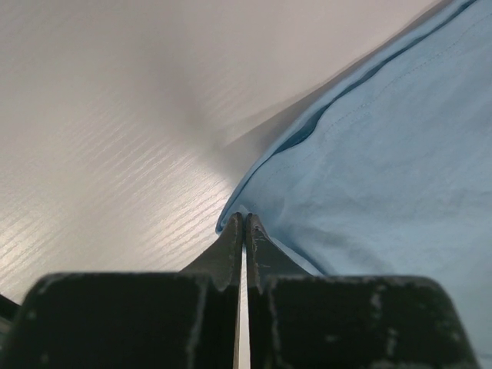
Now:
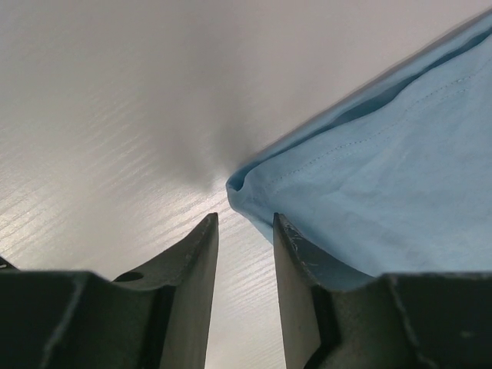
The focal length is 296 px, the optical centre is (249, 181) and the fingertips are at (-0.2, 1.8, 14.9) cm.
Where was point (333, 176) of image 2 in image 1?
[274, 194]
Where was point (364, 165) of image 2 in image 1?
[298, 182]
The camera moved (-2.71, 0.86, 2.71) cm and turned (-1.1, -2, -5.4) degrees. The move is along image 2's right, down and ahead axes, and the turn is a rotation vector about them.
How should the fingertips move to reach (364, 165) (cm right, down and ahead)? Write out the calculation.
Same point in image 1: (298, 182)
Lens distortion: small
Without the rotation = (298, 182) rotated by (1.1, 2, 5.4) degrees = (309, 181)
Disparity in x = 309 - 364 = -55 px
Pixels from centre = 309 - 249 = 60 px
Depth = (focal length * move right - pixels from centre * move ahead) / disparity = (296 * (-2.71) - 60 * 2.71) / (-55) = (-802.16 - 162.6) / (-55) = -964.76 / (-55) = 17.5 cm
Right of the camera = (x - centre x) * depth / focal length = (364 - 249) * 17.5 / 296 = 6.8 cm
Down from the camera = (y - centre y) * depth / focal length = (165 - 181) * 17.5 / 296 = -0.9 cm
From the fingertips = (right, down, depth) - fingertips = (6.8, -0.9, 17.5) - (-0.2, 1.8, 14.9) = (7.0, -2.7, 2.6) cm
Between the fingers? no
